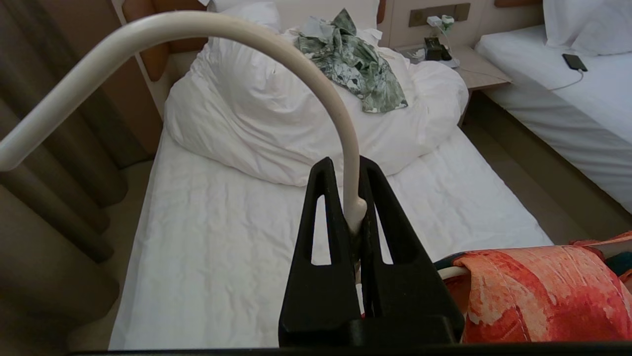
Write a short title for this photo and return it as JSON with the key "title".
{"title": "Gripper Holding a White Hook Above a Bed"}
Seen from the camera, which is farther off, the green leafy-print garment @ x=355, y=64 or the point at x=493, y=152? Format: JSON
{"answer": "point at x=493, y=152"}
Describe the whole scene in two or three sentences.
A black gripper holds a white plastic-looking hook over a bed with white bedding in what looks like a hotel room. A crumpled green-and-white patterned cloth lies on the bunched bedding, and an orange-red patterned fabric is at the lower right. A second white bed and a nightstand are visible on the right, with brown curtains on the left.
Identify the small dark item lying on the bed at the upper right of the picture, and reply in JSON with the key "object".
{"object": "a phone, with a cable attached"}
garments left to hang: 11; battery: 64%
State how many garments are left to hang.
11 garments
